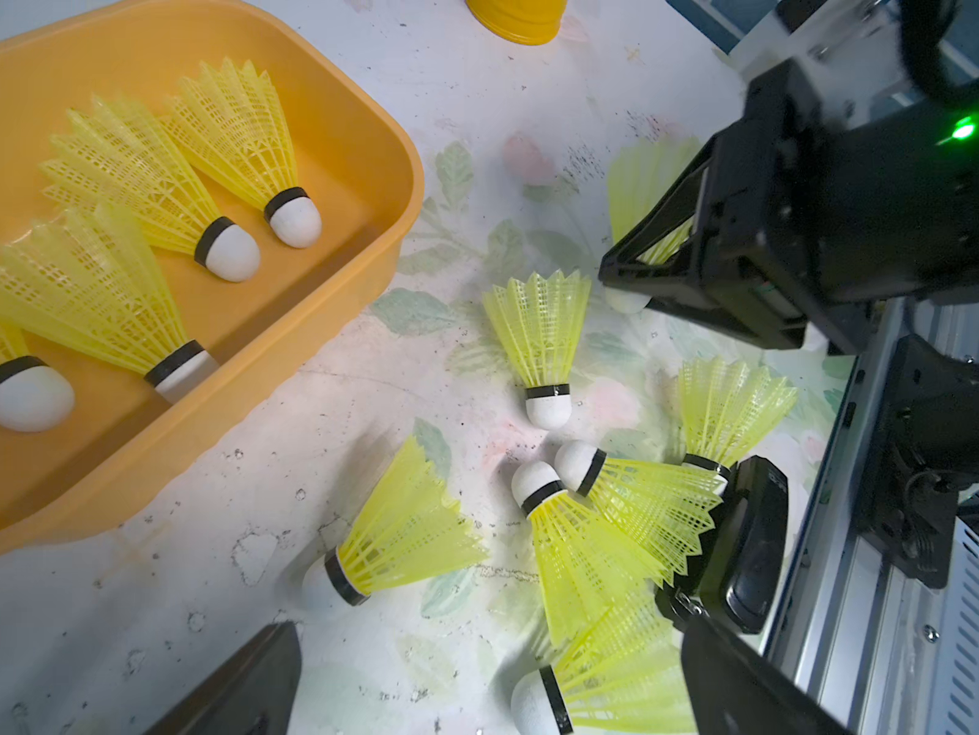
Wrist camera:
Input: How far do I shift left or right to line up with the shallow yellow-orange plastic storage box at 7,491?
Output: left: 20.1cm
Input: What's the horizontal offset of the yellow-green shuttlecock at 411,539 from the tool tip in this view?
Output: left: 3.3cm
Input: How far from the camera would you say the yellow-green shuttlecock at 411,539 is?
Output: 17.5cm
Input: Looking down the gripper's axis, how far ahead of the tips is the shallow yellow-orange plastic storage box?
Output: 7.4cm
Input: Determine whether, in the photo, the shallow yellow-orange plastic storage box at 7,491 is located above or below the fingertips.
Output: above
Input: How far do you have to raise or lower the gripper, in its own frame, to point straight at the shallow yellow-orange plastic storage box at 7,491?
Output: down: 2.3cm
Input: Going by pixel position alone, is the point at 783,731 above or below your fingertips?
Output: below
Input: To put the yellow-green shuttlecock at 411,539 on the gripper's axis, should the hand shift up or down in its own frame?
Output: down
